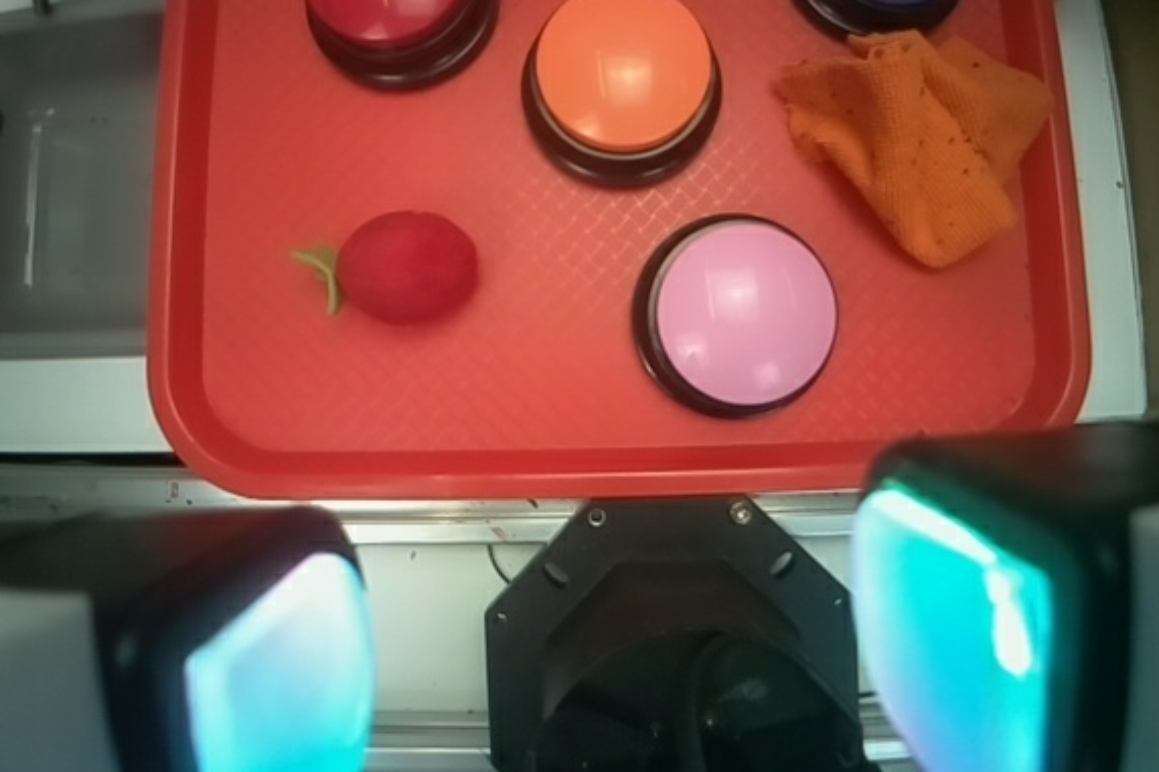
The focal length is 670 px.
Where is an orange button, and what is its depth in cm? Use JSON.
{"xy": [623, 75], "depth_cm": 27.0}
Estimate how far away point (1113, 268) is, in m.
0.312
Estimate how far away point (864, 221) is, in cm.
30.2
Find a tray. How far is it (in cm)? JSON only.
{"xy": [223, 400], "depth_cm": 29.0}
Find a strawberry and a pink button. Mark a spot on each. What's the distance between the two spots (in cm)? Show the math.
Strawberry: at (404, 268), depth ≈ 25.6 cm
Pink button: at (742, 315), depth ≈ 26.8 cm
Difference in the image plane ≈ 13.3 cm
Depth difference = 26.8 − 25.6 = 1.2 cm
Straight-line distance = √(difference in the image plane² + depth difference²) = √(13.3² + 1.2²) = 13.4 cm
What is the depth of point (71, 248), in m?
0.311
